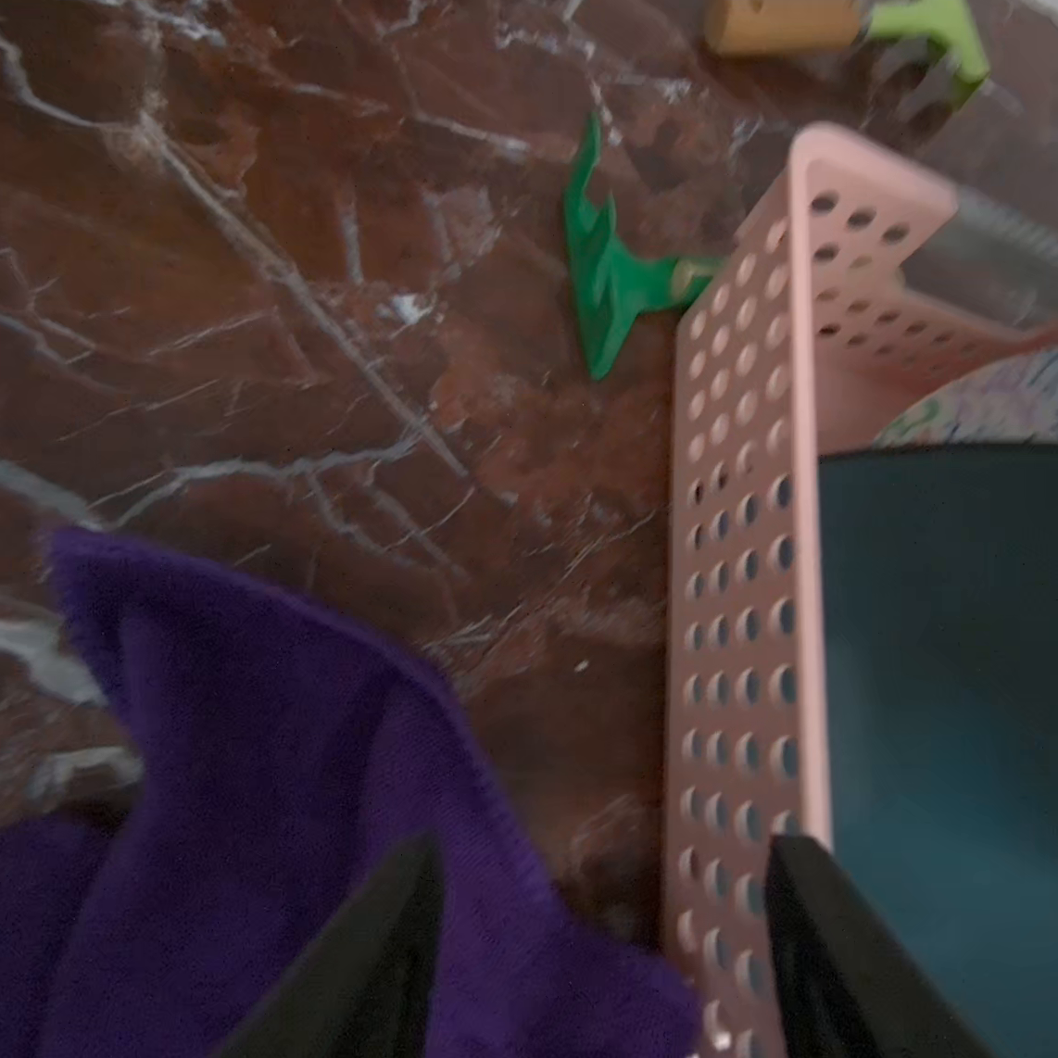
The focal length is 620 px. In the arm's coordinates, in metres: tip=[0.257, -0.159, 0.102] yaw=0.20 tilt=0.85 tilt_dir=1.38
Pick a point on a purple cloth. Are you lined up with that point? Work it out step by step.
Purple cloth: at (299, 734)
Where the gripper would land if lowered straight down: (480, 807)
Gap right in the picture ≈ -0.045 m
Gap up in the picture ≈ 0.017 m
Picture right, in the arm's axes = (cos(yaw), sin(yaw)) = (cos(0.20), sin(0.20)) = (0.980, 0.199)
Picture up, in the arm's axes = (-sin(yaw), cos(yaw)) = (-0.199, 0.980)
Move = gap right · picture right + gap up · picture up = -0.045 · (0.980, 0.199) + 0.017 · (-0.199, 0.980) = (-0.047, 0.008) m
New position = tip + move = (0.257, -0.159) + (-0.047, 0.008) = (0.210, -0.151) m
Length of the move = √((-0.047)² + 0.008²) = 0.048 m
Lined up (within 0.02 m)? 0.048 ≥ 0.02, so no
